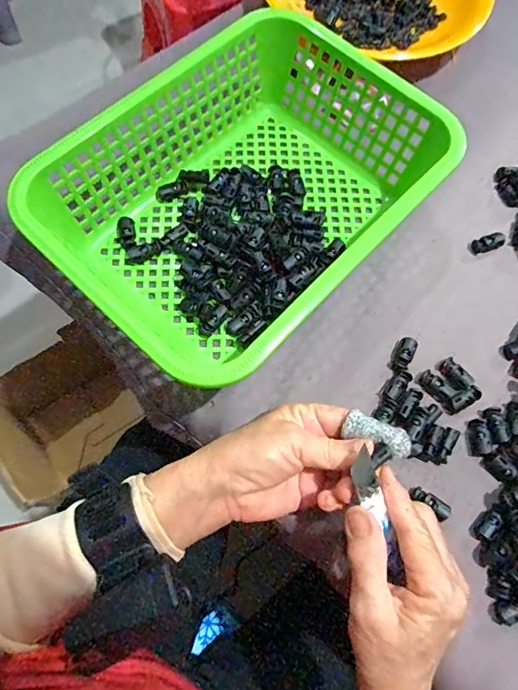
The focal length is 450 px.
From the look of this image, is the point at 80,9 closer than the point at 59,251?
No

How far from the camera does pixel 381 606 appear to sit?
0.816 feet

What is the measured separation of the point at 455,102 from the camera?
1.510 feet

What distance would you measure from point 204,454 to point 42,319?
76.0 centimetres

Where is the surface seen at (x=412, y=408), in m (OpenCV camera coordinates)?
(0.117, 0.049, 0.338)

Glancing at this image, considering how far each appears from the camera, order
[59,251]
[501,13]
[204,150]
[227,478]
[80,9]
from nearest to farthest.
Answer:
[227,478], [59,251], [204,150], [501,13], [80,9]

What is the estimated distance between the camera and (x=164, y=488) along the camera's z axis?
0.274m

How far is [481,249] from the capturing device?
40.1 cm

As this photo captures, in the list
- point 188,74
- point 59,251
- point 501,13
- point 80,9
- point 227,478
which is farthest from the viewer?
point 80,9

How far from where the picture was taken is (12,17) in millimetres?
1125

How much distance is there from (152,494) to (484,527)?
0.770ft

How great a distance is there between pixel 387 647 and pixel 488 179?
0.406m

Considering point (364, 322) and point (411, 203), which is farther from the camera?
point (364, 322)

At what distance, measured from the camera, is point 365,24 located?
488 mm

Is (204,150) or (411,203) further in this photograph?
(204,150)

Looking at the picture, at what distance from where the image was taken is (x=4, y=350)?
0.900 m

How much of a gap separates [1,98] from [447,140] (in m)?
1.298

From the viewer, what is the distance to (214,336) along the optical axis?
0.357 meters

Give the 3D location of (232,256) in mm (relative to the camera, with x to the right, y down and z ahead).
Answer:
(-22, -73, 367)

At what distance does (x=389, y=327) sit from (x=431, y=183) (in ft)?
0.376

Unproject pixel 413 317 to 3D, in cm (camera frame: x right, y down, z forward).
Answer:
(13.1, -2.4, 37.8)

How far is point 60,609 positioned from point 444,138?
1.360 ft

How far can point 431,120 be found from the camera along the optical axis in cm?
36.1
